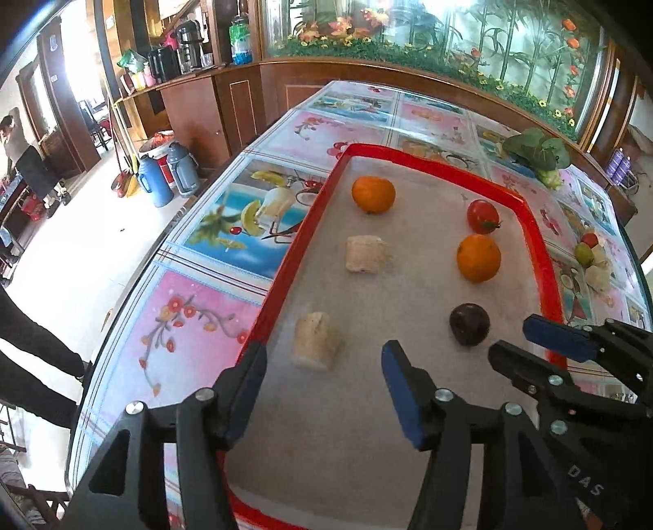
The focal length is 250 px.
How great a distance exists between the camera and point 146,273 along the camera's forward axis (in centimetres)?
16.0

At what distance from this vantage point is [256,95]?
102.2cm

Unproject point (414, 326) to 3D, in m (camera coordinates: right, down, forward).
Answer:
(0.058, 0.029, 0.151)

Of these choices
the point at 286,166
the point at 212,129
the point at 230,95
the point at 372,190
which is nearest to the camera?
the point at 372,190

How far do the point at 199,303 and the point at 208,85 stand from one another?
1308mm

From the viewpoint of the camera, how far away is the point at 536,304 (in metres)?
0.153

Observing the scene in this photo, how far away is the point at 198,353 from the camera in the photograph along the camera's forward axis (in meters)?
0.138

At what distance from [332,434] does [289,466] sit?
0.098 feet

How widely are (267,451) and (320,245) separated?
140mm

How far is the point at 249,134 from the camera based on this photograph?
1205 mm

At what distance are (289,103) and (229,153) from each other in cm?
44.5

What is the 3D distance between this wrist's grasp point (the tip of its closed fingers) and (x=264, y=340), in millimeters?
32

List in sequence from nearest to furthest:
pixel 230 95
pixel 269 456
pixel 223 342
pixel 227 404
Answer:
pixel 227 404
pixel 269 456
pixel 223 342
pixel 230 95

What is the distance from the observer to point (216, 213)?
0.194 metres

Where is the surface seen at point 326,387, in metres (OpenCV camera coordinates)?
(0.002, 0.059, 0.130)

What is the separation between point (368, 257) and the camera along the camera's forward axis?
0.157 m

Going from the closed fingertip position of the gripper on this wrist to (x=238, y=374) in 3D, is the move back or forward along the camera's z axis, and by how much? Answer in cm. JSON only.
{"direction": "back", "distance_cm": 4.3}

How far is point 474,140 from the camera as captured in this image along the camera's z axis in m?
0.320

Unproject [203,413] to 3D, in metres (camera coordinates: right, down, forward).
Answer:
(-0.038, 0.042, 0.064)

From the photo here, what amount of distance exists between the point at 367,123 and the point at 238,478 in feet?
1.354

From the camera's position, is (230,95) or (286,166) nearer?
(286,166)

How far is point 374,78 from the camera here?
0.849 metres

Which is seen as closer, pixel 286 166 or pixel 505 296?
pixel 505 296

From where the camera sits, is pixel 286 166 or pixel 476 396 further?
pixel 286 166

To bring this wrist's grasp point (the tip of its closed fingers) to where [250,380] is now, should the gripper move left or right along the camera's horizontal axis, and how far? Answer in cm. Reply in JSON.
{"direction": "left", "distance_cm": 2.8}

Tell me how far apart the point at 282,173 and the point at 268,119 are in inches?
50.13

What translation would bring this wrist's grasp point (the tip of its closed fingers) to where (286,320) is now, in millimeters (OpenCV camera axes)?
(-22, -10, 19)
